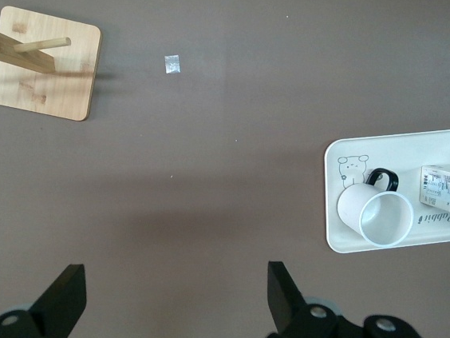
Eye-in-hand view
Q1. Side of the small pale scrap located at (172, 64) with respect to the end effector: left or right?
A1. Left

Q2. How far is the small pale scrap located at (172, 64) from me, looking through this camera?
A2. 52.8 cm

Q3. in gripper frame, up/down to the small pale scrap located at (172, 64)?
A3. Up: 18.1 cm

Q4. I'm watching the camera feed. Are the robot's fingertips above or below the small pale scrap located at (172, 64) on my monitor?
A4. Below

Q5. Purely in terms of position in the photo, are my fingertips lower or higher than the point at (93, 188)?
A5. Lower

